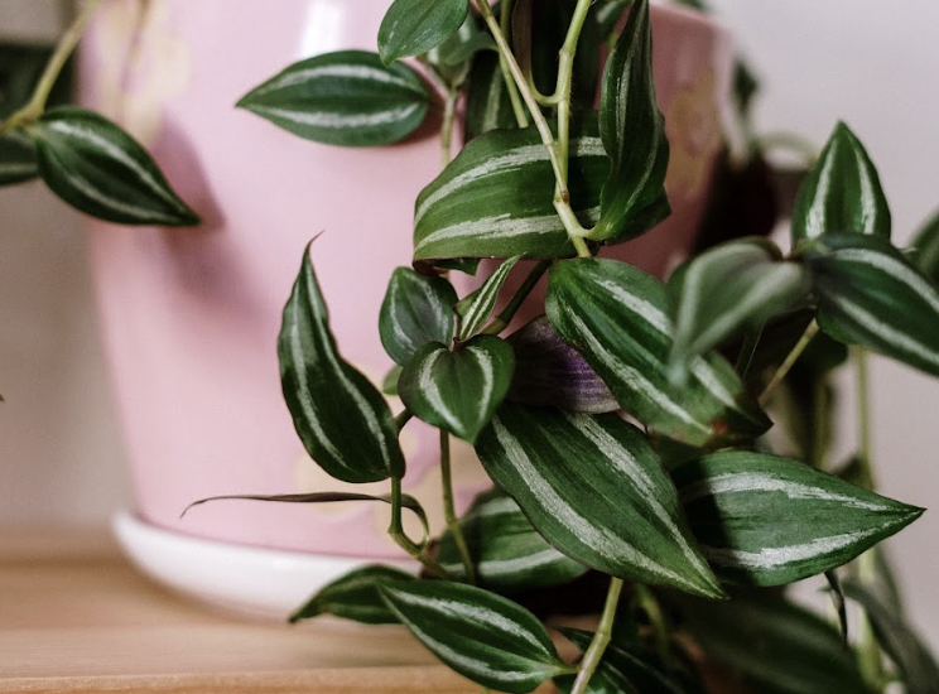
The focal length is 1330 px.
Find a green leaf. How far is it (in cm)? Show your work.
Position in the image: (595, 494)
Edges: (496, 415), (718, 589)
Size in the image = sqrt((718 - 496)^2 + (589 - 415)^2) = 282 px
True size: about 5.6 cm
Distance = focal length * true size / size in the image = 1330 * 5.6 / 282 = 26.4 cm
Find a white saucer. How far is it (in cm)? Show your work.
Position in the image: (232, 569)
Edges: (121, 546), (414, 572)
Size in the image = sqrt((414 - 121)^2 + (572 - 546)^2) = 294 px
True size: about 7.7 cm
Distance = focal length * true size / size in the image = 1330 * 7.7 / 294 = 34.8 cm
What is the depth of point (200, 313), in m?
0.346
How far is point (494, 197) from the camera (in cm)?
27.8
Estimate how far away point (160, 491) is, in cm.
37.1
